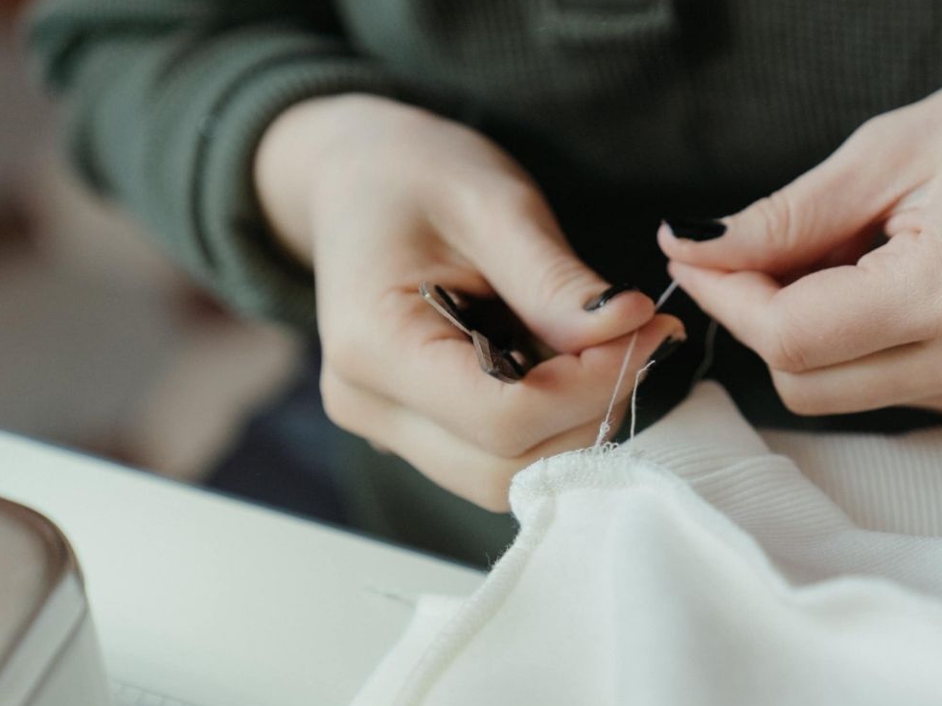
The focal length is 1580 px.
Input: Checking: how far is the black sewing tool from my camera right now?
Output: 43.7 centimeters
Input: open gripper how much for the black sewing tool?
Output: 1.7 centimeters
